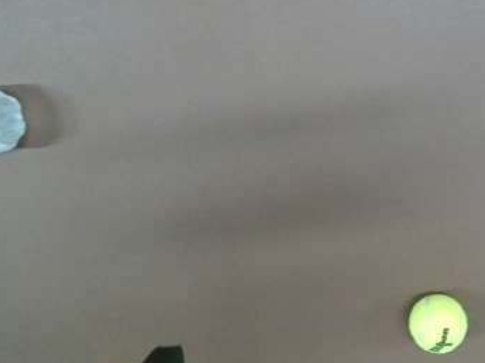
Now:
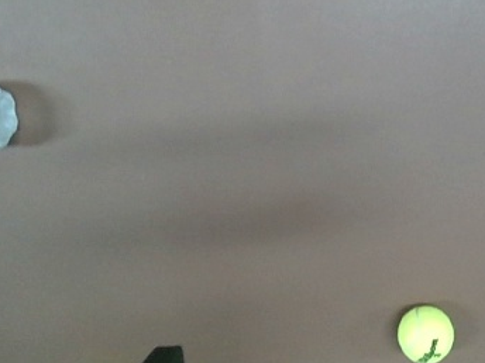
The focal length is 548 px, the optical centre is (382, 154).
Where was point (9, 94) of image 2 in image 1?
[14, 99]
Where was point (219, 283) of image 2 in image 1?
[229, 276]
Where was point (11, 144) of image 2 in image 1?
[20, 146]
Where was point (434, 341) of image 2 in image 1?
[445, 330]
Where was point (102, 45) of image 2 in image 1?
[98, 44]
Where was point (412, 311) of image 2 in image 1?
[423, 300]
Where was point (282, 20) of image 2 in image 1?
[274, 8]
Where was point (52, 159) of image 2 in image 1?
[60, 160]
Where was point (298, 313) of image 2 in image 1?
[309, 303]
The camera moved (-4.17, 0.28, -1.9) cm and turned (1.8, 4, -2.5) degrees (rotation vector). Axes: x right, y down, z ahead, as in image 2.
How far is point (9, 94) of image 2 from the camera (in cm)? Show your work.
Match in image 1: (14, 99)
Lens distortion: too large to triangulate
Depth by eye ≈ 60.1 cm
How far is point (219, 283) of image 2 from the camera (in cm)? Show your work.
Match in image 1: (229, 276)
Lens distortion: small
With the camera's turn undone = (229, 276) rotated by (-1.8, -4, 2.5) degrees = (180, 289)
Disparity in x = 180 - 219 = -39 px
Pixels from centre = 180 - 382 = -202 px
Depth = (focal length * move right - pixels from centre * move ahead) / disparity = (548 * (-4.17) - (-202) * (-1.9)) / (-39) = (-2285.16 - 383.8) / (-39) = -2668.96 / (-39) = 68.4 cm
